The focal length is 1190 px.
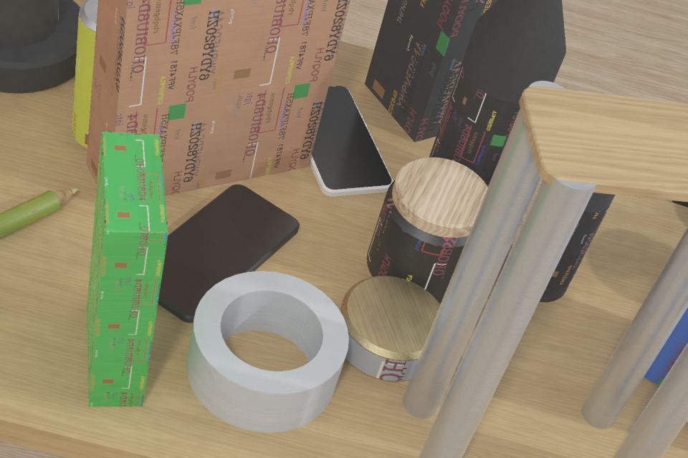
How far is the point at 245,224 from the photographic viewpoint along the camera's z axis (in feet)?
3.254

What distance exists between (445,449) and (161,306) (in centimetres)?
25.4

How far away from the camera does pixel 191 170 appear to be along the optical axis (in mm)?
999

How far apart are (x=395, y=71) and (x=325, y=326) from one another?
13.15 inches

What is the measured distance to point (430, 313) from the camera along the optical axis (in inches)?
36.54

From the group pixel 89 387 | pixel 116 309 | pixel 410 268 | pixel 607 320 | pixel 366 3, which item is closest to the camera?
pixel 116 309

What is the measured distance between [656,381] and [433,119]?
1.052 ft

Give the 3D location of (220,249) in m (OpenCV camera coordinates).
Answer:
(-0.101, 0.017, 0.966)

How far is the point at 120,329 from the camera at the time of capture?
30.97 inches

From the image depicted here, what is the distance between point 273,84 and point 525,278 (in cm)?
35.4

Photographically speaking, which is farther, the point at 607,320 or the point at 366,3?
the point at 366,3

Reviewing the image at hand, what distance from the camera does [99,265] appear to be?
0.756m

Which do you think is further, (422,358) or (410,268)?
(410,268)

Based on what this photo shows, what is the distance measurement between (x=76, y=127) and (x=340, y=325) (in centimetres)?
30.7

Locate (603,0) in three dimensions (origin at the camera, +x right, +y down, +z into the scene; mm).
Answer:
(691, -611, 3164)

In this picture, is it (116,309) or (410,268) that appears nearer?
(116,309)

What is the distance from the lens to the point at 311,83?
3.249 ft

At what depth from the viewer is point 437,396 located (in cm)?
88.0

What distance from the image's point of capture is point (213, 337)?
2.789 ft

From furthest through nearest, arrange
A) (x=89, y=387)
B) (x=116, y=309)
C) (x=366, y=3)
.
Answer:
(x=366, y=3)
(x=89, y=387)
(x=116, y=309)

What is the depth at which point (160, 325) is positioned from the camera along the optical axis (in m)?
0.909

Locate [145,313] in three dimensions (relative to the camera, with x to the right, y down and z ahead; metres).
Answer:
(-0.131, 0.055, 0.779)

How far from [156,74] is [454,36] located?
0.925 feet
